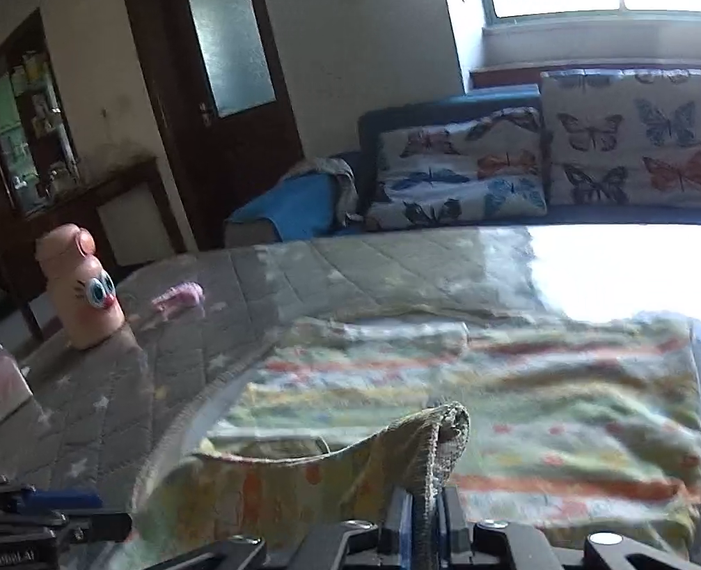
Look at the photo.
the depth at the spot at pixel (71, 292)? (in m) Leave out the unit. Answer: 0.585
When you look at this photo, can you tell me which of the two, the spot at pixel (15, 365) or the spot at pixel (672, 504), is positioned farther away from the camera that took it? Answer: spot at pixel (15, 365)
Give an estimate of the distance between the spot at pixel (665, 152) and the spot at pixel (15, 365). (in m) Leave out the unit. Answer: 1.727
